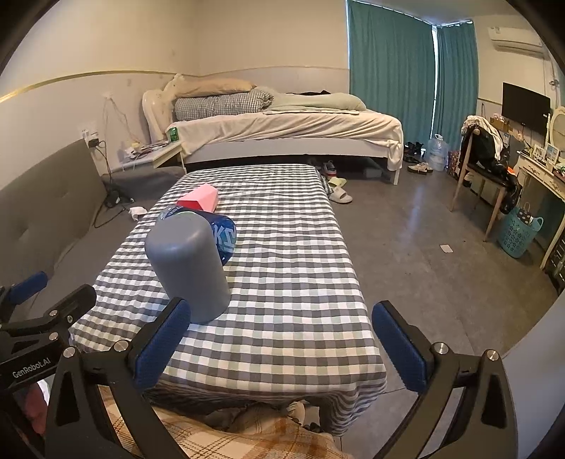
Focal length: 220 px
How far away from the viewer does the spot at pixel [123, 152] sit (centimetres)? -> 117cm
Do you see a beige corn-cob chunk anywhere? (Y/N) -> N
